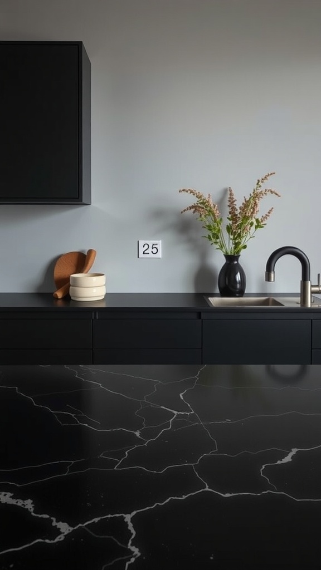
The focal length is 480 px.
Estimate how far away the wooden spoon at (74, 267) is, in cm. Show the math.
Opposite edges: (95, 250), (53, 296)
Physical size across the view ≈ 35.7 cm
Size in the image = √((95 − 53)² + (296 − 250)²) = 62 px
Distance from the camera = focal length × physical size / size in the image = 480 × 35.7 / 62 = 276.4 cm
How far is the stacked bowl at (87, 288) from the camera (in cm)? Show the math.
Opposite edges: (69, 287), (106, 287)
Physical size across the view ≈ 19.5 cm
Size in the image = 106 − 69 = 37 px
Distance from the camera = focal length × physical size / size in the image = 480 × 19.5 / 37 = 253.0 cm
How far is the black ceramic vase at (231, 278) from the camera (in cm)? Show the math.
Opposite edges: (231, 255), (231, 297)
Physical size across the view ≈ 23.9 cm
Size in the image = 297 − 255 = 42 px
Distance from the camera = focal length × physical size / size in the image = 480 × 23.9 / 42 = 273.1 cm
